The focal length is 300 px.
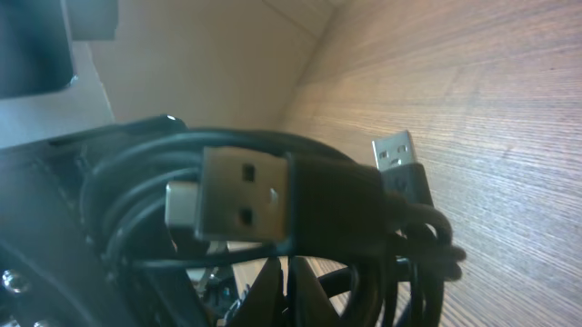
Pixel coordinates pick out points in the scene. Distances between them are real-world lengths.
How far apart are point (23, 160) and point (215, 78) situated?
818 millimetres

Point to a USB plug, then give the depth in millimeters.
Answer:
[245,204], 67 millimeters

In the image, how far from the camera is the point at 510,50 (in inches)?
11.53

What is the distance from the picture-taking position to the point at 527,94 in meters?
0.26

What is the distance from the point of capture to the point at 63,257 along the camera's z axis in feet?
0.21

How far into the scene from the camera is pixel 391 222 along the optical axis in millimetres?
80

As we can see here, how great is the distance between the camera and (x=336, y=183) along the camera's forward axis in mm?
74

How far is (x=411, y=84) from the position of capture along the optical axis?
412mm

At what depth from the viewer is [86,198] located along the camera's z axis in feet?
0.24

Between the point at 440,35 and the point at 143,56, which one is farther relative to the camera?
the point at 143,56

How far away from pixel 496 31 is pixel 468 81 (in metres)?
0.06

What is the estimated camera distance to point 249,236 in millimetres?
67

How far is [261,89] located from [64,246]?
0.85 meters

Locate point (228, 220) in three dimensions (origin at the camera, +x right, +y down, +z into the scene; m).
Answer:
(-0.013, 0.013, 0.066)

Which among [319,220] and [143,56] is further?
[143,56]

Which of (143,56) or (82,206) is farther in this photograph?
(143,56)

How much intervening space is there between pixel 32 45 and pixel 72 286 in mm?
66

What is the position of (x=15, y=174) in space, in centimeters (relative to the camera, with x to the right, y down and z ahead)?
(-7.2, 0.3, 7.7)
